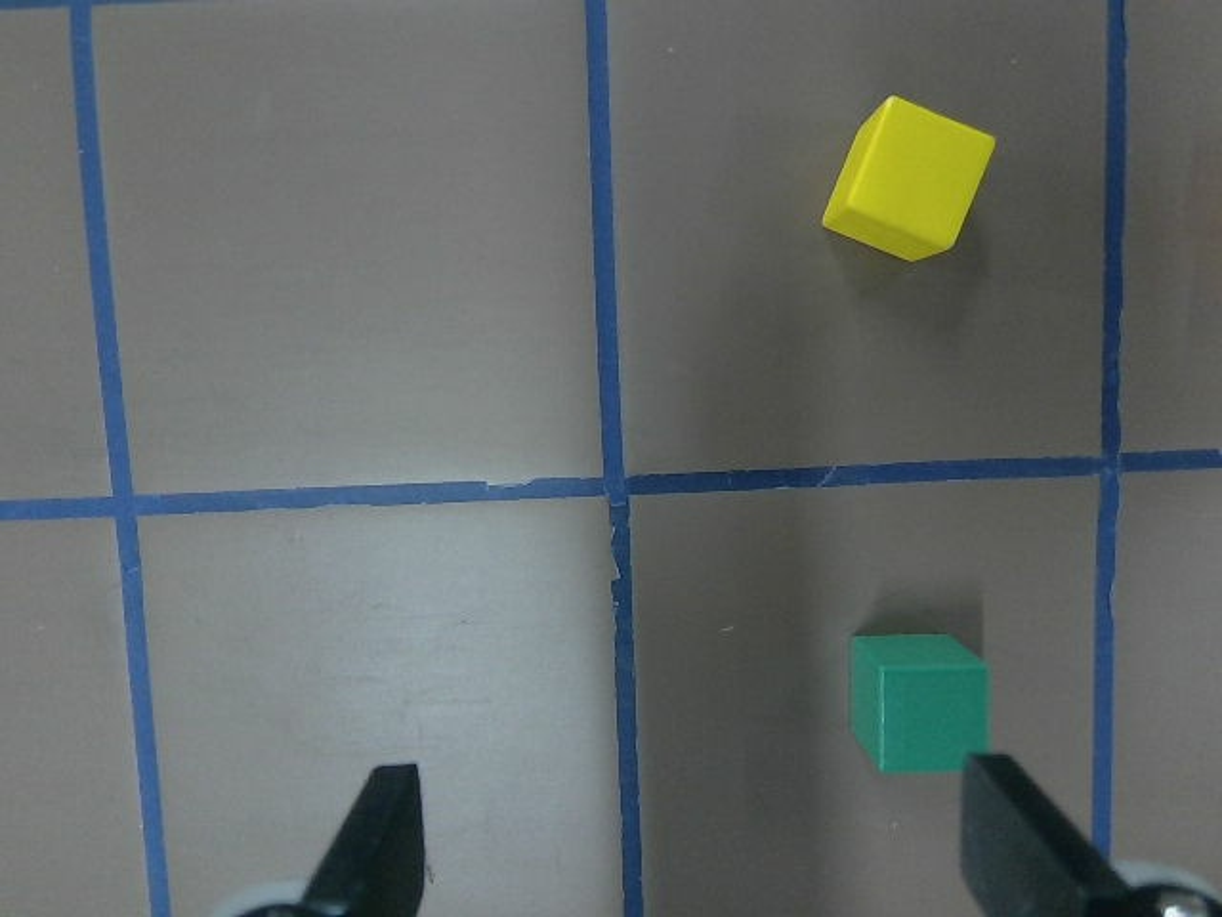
**Question:** If the items were listed from top to bottom as they appear in the image, would the green cube at (919,682) come after the yellow cube at (913,167)?
[A] yes
[B] no
**Answer:** [A] yes

**Question:** If this photo were rotated 180 degrees, which side would the yellow cube at (913,167) be on, right or left?
[A] right
[B] left
**Answer:** [B] left

**Question:** If the camera wanted to lean toward the green cube at (919,682), which way would it lean, right or left?
[A] left
[B] right
**Answer:** [B] right

